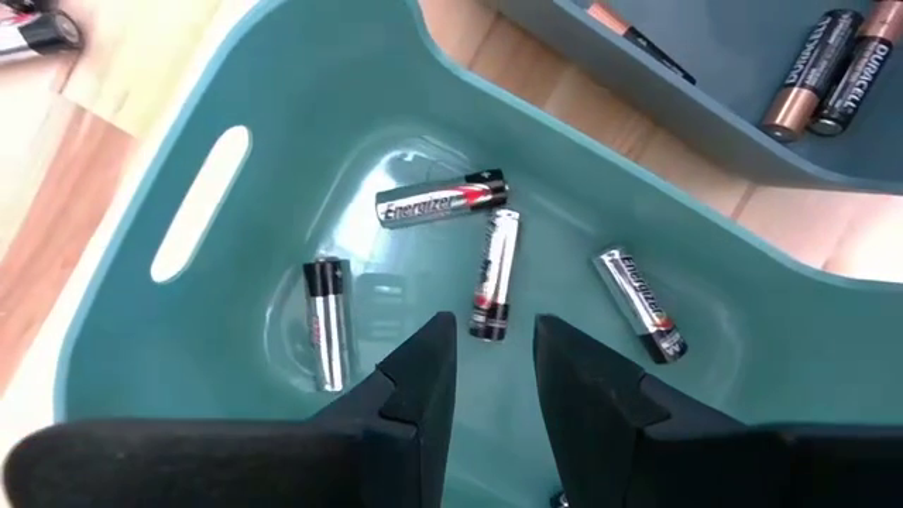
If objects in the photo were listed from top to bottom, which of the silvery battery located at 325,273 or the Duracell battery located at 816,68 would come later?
the silvery battery
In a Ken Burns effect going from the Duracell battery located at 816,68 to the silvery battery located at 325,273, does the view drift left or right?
left
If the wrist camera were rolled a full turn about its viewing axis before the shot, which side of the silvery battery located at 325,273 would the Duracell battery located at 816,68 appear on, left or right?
right
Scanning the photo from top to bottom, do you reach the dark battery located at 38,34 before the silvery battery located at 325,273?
yes
